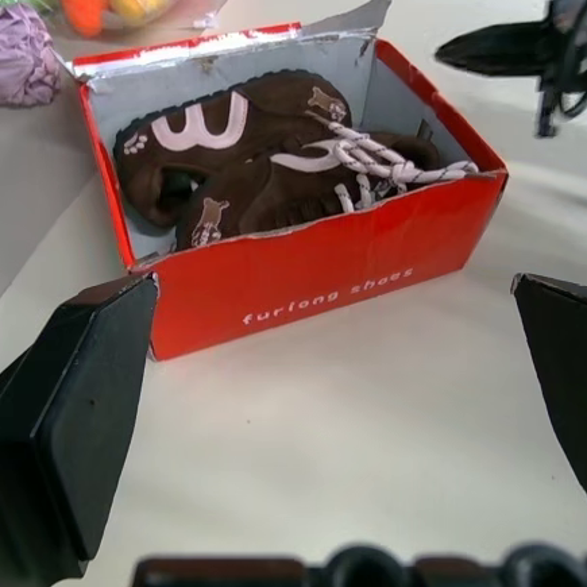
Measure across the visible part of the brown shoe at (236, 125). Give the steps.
Real span ~ 13.0 cm
Edges: (123, 190), (322, 78)
Span in the image = sqrt((322 - 123)**2 + (190 - 78)**2) = 228 px
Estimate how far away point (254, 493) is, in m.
0.233
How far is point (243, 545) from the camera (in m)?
0.220
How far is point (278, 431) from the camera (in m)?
0.251
